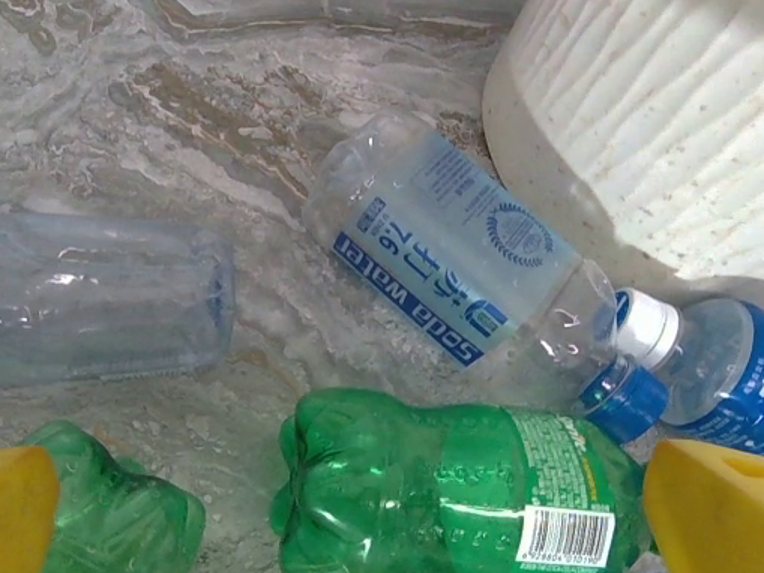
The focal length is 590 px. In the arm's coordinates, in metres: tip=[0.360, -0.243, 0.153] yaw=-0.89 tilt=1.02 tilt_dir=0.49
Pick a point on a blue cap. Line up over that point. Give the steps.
Blue cap: at (626, 411)
Going straight down, the gripper lands at: (235, 549)
Offset right in the picture ≈ 0.140 m
Offset up in the picture ≈ 0.047 m
Picture right, in the arm's axes = (cos(yaw), sin(yaw)) = (cos(-0.89), sin(-0.89)) = (0.629, -0.777)
Picture up, in the arm's axes = (-sin(yaw), cos(yaw)) = (0.777, 0.629)
Move = offset right × picture right + offset up × picture up = 0.140 × (0.629, -0.777) + 0.047 × (0.777, 0.629) = (0.125, -0.079) m
Goal = tip + move = (0.360, -0.243) + (0.125, -0.079) = (0.485, -0.322) m
Distance to move = √(0.125² + (-0.079)²) = 0.148 m
Lined up to begin with (within 0.02 m)? 0.148 ≥ 0.02, so no
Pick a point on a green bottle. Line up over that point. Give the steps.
Green bottle: at (476, 498)
Going straight down, the gripper lands at: (235, 549)
Offset right in the picture ≈ 0.062 m
Offset up in the picture ≈ 0.010 m
Picture right, in the arm's axes = (cos(yaw), sin(yaw)) = (cos(-0.89), sin(-0.89)) = (0.629, -0.777)
Picture up, in the arm's axes = (-sin(yaw), cos(yaw)) = (0.777, 0.629)
Move = offset right × picture right + offset up × picture up = 0.062 × (0.629, -0.777) + 0.010 × (0.777, 0.629) = (0.047, -0.042) m
Goal = tip + move = (0.360, -0.243) + (0.047, -0.042) = (0.407, -0.285) m
Distance to move = √(0.047² + (-0.042)²) = 0.063 m
Lined up to begin with (within 0.02 m)? 0.063 ≥ 0.02, so no
